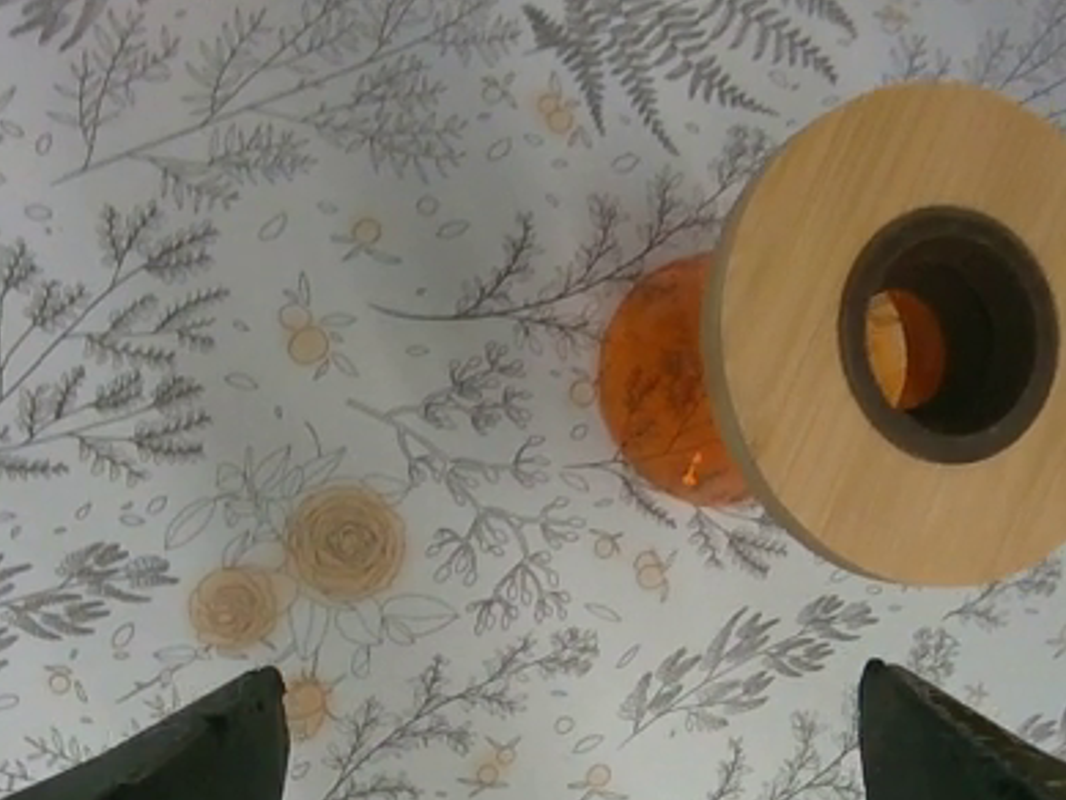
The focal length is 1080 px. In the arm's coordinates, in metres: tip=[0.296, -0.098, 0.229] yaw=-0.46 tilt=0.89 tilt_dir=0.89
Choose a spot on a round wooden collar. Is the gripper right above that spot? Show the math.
Round wooden collar: pixel (935, 193)
Spot straight below the gripper: (400, 609)
Error right in the picture ≈ 0.109 m
Error up in the picture ≈ 0.103 m
Picture right, in the arm's axes = (cos(yaw), sin(yaw)) = (cos(-0.46), sin(-0.46)) = (0.896, -0.444)
Picture up, in the arm's axes = (-sin(yaw), cos(yaw)) = (0.444, 0.896)
Move = error right × picture right + error up × picture up = 0.109 × (0.896, -0.444) + 0.103 × (0.444, 0.896) = (0.143, 0.044) m
New position = tip + move = (0.296, -0.098) + (0.143, 0.044) = (0.439, -0.054) m
Distance to move = √(0.143² + 0.044²) = 0.150 m
Lined up (within 0.02 m)? 0.150 ≥ 0.02, so no
